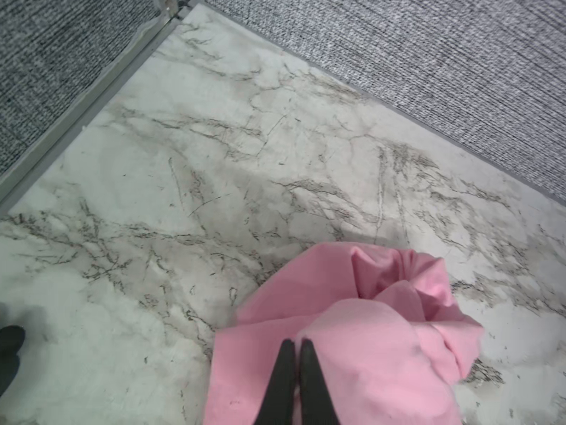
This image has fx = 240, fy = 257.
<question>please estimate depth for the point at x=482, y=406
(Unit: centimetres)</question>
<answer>It's about 25 centimetres away.</answer>
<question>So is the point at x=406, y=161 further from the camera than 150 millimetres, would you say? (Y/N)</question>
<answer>Y</answer>
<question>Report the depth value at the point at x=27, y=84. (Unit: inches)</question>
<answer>Roughly 11 inches from the viewpoint.</answer>
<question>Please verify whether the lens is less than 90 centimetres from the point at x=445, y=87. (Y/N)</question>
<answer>Y</answer>
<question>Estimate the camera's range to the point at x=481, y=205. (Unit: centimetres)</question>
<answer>Maybe 36 centimetres.</answer>
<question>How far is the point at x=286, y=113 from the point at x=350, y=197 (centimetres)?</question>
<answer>Close to 14 centimetres.</answer>
